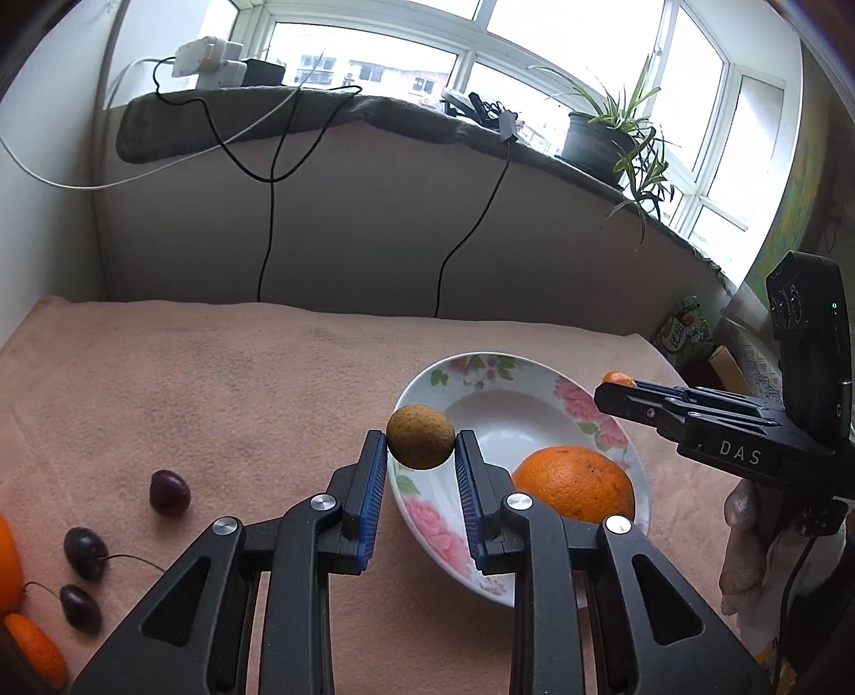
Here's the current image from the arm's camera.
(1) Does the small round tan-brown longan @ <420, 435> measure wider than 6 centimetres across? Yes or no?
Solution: no
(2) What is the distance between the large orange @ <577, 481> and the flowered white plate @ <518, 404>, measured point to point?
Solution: 10.3 centimetres
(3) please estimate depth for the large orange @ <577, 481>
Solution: 13.0 centimetres
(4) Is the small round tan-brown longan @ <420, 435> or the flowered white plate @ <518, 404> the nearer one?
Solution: the small round tan-brown longan
